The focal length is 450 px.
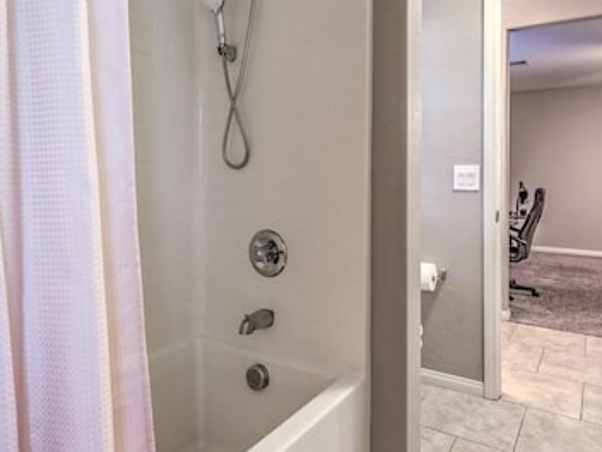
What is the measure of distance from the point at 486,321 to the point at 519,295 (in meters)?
2.20

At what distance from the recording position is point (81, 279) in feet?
2.00

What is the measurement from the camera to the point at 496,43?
7.02 ft

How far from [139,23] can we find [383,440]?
5.60 ft

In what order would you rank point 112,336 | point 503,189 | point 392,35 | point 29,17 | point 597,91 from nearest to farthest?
1. point 29,17
2. point 112,336
3. point 392,35
4. point 503,189
5. point 597,91

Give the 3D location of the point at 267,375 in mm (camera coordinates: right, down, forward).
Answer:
(-117, 520, 1669)

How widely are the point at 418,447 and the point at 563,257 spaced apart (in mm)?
5536

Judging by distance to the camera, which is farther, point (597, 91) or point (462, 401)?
point (597, 91)

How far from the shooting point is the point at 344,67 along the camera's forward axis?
1.47 m

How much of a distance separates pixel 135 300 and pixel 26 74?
358 mm

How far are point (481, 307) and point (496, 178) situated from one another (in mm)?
651

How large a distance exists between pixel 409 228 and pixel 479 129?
3.38ft

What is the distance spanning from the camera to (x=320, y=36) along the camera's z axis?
1506mm

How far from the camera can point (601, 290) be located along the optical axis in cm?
434

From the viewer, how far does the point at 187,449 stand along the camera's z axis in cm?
181

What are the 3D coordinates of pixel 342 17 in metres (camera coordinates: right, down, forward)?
(0.14, -0.71, 1.45)

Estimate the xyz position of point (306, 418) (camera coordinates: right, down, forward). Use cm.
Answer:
(2, 51, 128)

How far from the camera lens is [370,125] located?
58.0 inches

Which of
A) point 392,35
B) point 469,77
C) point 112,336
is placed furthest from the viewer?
point 469,77

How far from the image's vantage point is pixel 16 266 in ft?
1.97

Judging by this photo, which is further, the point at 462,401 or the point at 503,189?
the point at 503,189

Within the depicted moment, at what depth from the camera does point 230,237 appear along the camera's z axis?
6.00 ft

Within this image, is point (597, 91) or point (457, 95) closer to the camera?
point (457, 95)
